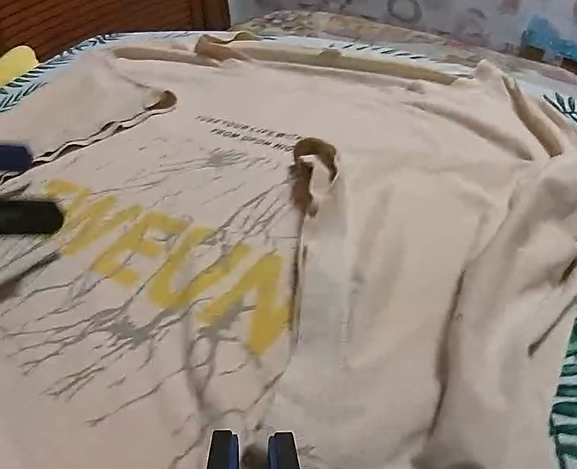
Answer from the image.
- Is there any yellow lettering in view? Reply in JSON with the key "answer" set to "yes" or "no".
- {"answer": "yes"}
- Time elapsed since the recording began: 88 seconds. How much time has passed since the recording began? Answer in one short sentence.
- 88 seconds have passed since the recording began.
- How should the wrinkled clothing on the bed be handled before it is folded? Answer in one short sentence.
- Gently pull it by its edges to smooth out the wrinkles before folding.
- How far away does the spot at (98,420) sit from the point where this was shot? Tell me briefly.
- Looks like 13.3 centimetres.
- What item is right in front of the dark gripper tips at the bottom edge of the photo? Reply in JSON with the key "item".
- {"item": "beige T-shirt"}
